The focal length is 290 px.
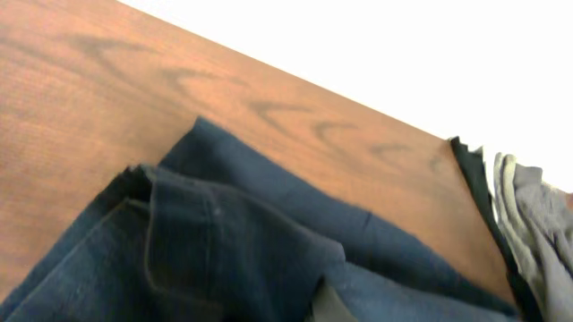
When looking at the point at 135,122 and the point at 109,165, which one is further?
the point at 135,122

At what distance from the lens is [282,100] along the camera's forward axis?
411mm

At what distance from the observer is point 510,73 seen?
0.456m

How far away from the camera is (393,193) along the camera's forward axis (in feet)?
1.386

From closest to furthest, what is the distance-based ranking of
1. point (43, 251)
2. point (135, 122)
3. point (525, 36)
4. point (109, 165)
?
point (43, 251) < point (109, 165) < point (135, 122) < point (525, 36)

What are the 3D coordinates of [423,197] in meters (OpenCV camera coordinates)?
(0.211, 0.056, 0.454)

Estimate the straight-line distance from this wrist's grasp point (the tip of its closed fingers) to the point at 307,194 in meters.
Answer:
0.242

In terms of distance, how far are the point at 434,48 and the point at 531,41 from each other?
13.4 cm

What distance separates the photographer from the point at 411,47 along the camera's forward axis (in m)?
0.421

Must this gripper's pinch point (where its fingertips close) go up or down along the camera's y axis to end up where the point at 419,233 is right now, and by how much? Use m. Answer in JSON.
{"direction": "down", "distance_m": 0.068}

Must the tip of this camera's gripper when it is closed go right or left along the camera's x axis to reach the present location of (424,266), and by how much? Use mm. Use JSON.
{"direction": "right", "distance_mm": 169}

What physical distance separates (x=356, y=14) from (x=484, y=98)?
0.286 metres

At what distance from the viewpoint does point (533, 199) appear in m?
0.512

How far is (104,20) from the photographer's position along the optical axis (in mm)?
335

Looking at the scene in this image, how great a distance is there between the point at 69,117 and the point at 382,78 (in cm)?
41.7

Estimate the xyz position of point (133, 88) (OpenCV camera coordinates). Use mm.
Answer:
(-166, -77, 308)

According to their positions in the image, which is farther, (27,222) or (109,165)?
(109,165)

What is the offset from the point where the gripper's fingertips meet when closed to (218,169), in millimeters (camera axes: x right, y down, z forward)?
(-70, -26, 196)

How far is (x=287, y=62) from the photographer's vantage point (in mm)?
447

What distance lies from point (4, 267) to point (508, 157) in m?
0.719

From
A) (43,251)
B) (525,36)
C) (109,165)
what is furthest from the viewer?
(525,36)

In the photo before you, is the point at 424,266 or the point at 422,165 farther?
the point at 422,165

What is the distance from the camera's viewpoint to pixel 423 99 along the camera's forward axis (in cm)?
50.3

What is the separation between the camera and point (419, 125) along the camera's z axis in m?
0.557

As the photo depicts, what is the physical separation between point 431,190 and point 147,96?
433 millimetres

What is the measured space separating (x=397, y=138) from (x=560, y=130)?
1.130 feet

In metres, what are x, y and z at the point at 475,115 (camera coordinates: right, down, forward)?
(0.345, -0.084, 0.532)
